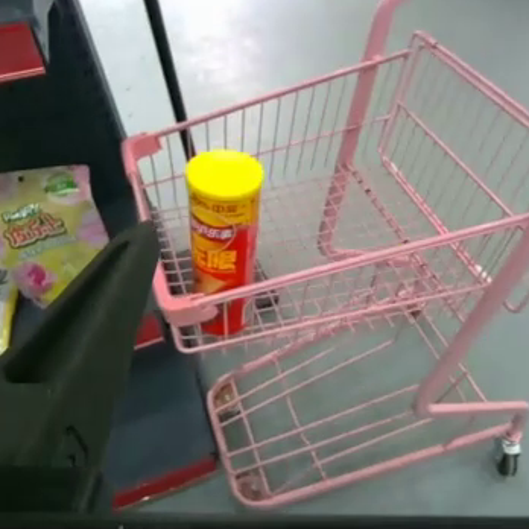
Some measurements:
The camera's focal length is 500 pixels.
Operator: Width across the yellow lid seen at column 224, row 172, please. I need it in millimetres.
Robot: 66 mm
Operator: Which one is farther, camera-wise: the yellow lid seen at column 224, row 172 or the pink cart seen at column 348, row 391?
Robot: The pink cart
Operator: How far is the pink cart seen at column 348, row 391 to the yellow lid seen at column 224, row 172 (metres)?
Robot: 0.828 m
